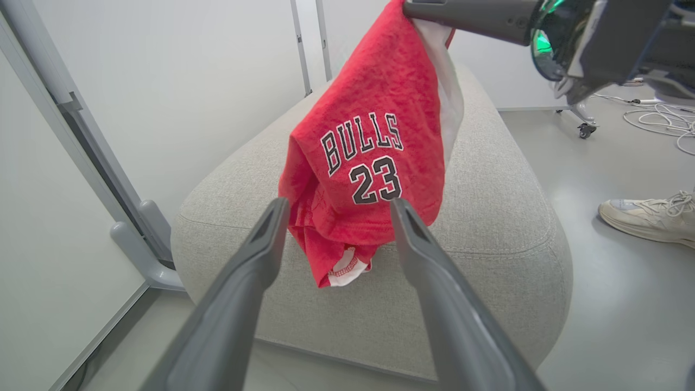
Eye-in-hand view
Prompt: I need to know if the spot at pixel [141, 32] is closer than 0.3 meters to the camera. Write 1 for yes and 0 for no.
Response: 0

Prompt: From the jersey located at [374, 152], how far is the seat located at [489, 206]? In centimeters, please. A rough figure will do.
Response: The distance from the jersey located at [374, 152] to the seat located at [489, 206] is 19 centimeters.

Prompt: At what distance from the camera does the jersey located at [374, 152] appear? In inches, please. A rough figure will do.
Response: Seen from the camera, the jersey located at [374, 152] lies at a depth of 7 inches.

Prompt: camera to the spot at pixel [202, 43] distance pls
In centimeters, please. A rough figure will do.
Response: The z-distance from the camera to the spot at pixel [202, 43] is 75 centimeters.

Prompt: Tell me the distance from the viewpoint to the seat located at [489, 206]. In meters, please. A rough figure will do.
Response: Looking through the camera, the seat located at [489, 206] is about 0.29 meters away.

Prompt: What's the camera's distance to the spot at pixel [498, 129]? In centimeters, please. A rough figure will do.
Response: Along the camera's viewing axis, the spot at pixel [498, 129] is 46 centimeters out.

